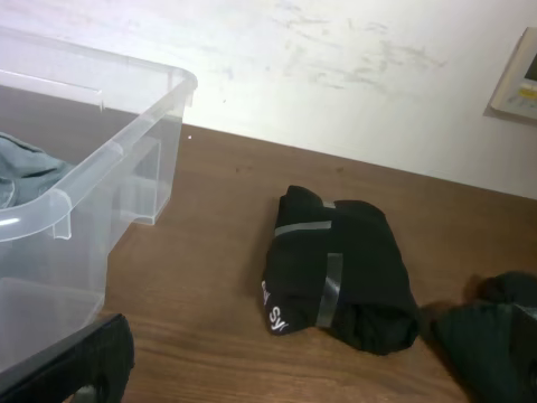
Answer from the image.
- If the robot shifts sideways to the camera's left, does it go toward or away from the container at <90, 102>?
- toward
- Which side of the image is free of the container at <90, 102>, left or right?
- right
